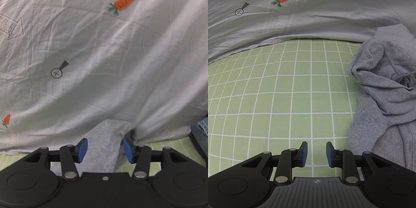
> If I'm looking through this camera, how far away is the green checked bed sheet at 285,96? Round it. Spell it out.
Nine inches
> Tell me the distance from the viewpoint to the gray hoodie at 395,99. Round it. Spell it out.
Eight inches
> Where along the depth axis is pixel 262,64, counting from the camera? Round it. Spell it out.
Eleven inches
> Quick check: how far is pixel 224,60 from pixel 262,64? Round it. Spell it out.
Seven inches
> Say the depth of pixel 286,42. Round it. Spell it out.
Thirteen inches
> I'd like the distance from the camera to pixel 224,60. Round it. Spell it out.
Twelve inches
